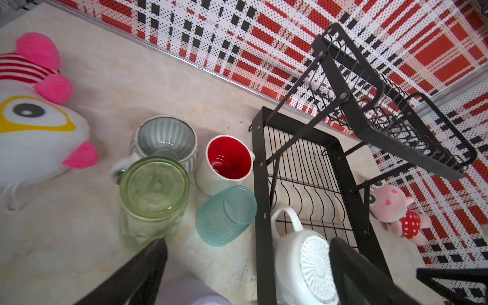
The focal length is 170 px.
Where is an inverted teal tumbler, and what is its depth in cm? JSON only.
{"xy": [224, 216], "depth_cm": 22.4}
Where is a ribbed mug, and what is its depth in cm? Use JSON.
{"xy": [166, 137], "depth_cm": 29.4}
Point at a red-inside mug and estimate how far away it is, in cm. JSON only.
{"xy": [228, 158], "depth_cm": 34.0}
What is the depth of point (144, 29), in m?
0.461
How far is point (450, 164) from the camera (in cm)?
29.9
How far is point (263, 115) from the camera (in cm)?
40.5
